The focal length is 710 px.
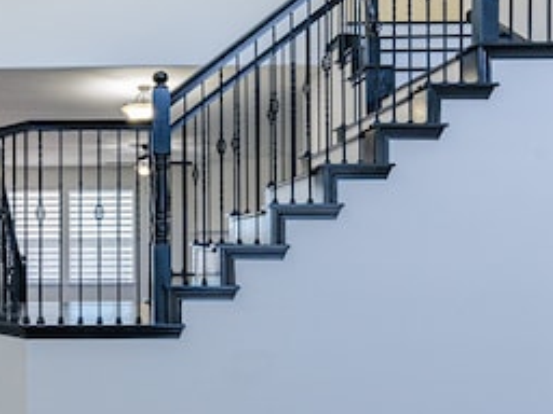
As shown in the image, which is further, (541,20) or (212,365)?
(541,20)

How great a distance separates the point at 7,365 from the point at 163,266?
92 centimetres

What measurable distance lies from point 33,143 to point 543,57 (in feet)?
23.6

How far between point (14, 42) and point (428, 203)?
331cm

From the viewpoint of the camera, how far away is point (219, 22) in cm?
520

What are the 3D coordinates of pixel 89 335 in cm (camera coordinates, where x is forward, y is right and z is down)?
(334, -89, 60)

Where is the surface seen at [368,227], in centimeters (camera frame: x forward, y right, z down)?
(346, 43, 9)

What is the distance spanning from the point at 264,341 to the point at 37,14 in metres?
3.13

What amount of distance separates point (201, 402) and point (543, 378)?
162 cm

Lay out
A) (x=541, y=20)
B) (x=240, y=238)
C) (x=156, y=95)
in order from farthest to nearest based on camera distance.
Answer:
(x=541, y=20) → (x=240, y=238) → (x=156, y=95)

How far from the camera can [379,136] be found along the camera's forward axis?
11.2 ft

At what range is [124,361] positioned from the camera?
133 inches

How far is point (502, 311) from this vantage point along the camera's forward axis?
3500 millimetres

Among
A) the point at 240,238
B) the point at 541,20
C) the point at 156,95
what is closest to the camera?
the point at 156,95

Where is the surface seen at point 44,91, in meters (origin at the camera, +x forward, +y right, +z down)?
(6.00, -2.02, -1.00)

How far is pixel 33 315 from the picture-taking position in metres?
3.65

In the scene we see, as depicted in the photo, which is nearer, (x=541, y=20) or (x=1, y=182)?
(x=1, y=182)

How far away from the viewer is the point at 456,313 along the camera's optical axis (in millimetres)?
3487

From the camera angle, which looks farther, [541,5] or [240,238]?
[541,5]

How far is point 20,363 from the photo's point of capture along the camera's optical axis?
3390 millimetres

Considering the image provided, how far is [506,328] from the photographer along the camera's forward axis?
138 inches

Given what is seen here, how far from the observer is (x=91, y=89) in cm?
596

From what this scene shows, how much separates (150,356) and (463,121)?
73.7 inches
